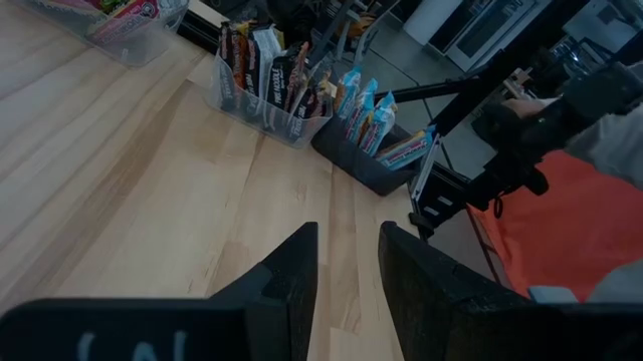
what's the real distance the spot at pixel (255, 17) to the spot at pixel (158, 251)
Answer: ~35.8 centimetres
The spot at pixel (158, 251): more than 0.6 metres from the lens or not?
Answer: no
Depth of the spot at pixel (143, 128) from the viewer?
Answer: ~39.6 centimetres
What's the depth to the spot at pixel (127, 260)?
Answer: ~29.0 centimetres
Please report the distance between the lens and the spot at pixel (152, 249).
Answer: ~31.0 centimetres
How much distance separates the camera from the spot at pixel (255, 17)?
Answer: ~47.9 centimetres
